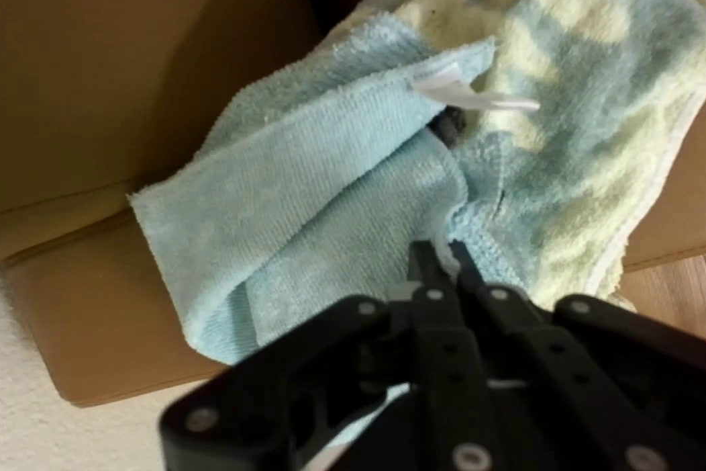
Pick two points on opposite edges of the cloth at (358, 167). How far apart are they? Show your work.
True span ≈ 23.0 cm
Edges: (133, 207), (698, 107)
Span in the image = √((698 − 133)² + (207 − 107)²) = 574 px
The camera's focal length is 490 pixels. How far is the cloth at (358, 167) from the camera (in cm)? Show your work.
Depth = focal length × true span / span in the image = 490 × 23.0 / 574 = 19.6 cm
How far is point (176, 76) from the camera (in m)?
0.23
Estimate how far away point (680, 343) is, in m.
0.11
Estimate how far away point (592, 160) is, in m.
0.19
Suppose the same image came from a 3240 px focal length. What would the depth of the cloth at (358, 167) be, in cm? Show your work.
Depth = focal length × true span / span in the image = 3240 × 23.0 / 574 = 129.8 cm
